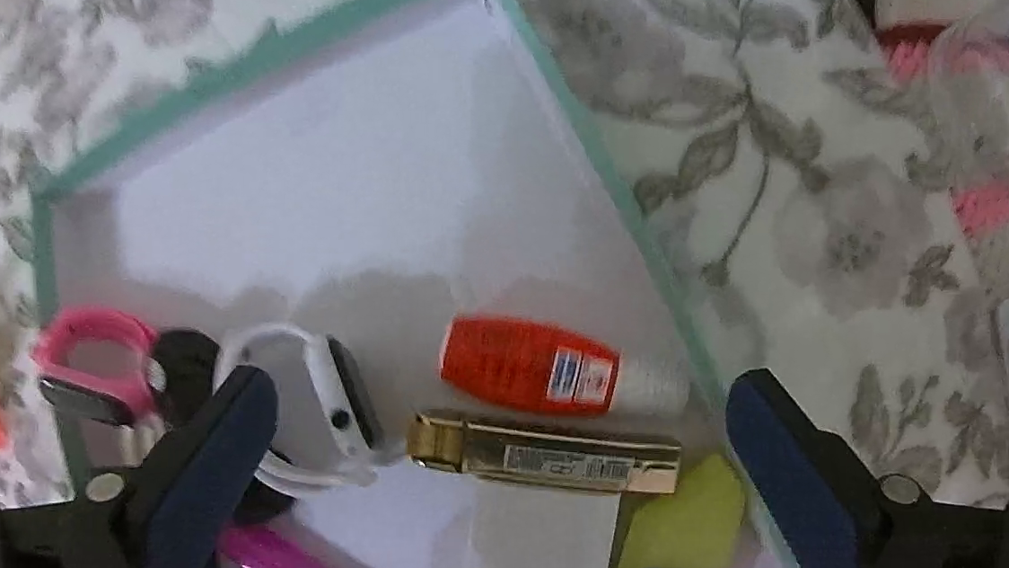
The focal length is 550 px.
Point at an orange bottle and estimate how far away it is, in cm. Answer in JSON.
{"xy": [533, 368], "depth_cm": 15.6}
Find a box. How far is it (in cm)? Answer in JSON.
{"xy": [603, 179], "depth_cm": 17.1}
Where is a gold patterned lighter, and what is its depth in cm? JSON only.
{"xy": [545, 454], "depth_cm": 14.7}
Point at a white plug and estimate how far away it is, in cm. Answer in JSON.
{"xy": [540, 551], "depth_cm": 13.4}
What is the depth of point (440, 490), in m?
0.17
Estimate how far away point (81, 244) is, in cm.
20.9
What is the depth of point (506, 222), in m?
0.19
